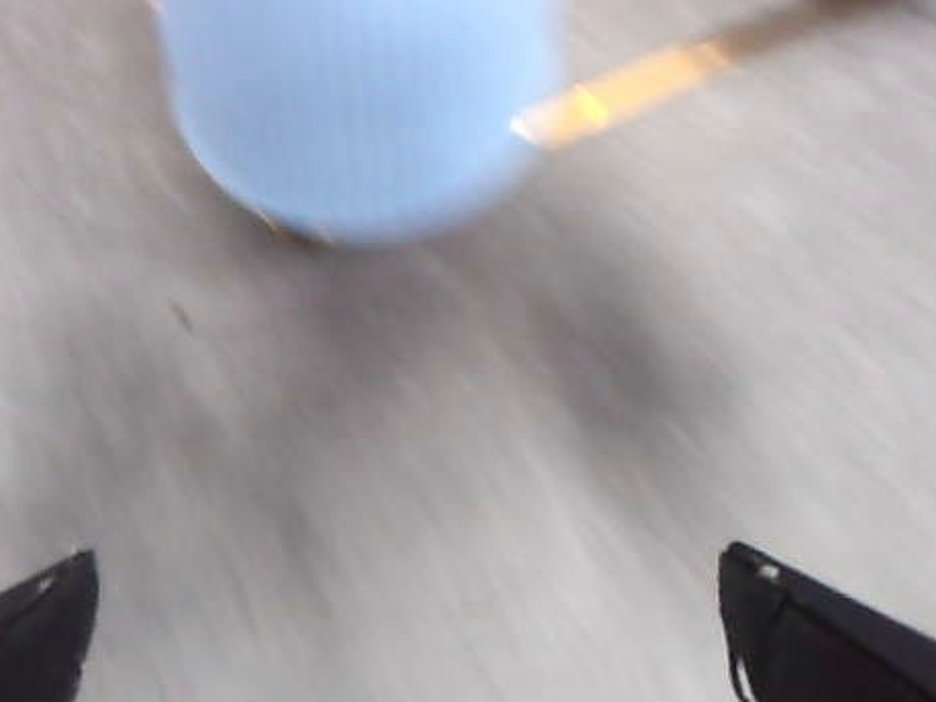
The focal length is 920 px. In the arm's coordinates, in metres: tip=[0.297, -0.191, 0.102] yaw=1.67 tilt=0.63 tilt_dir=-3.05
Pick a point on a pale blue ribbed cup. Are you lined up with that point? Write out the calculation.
Pale blue ribbed cup: pixel (357, 43)
Where the gripper would land, going straight down: (412, 610)
Gap right in the image: about -0.008 m
Gap up in the image: about 0.091 m
Image right, in the arm's axes = (cos(yaw), sin(yaw)) = (cos(1.67), sin(1.67)) = (-0.099, 0.995)
Image up, in the arm's axes = (-sin(yaw), cos(yaw)) = (-0.995, -0.099)
Move = gap right * image right + gap up * image up = -0.008 * (-0.099, 0.995) + 0.091 * (-0.995, -0.099) = (-0.090, -0.017) m
New position = tip + move = (0.297, -0.191) + (-0.090, -0.017) = (0.207, -0.208) m
Distance to move = sqrt((-0.090)^2 + (-0.017)^2) = 0.092 m
Lined up (within 0.02 m)? 0.092 >= 0.02, so no
